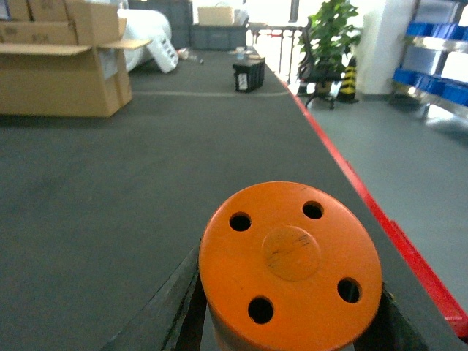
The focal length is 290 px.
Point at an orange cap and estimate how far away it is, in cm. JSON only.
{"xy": [290, 265], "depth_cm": 6.9}
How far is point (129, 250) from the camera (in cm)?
50.9
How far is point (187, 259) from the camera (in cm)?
7.9
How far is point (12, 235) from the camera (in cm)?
53.7
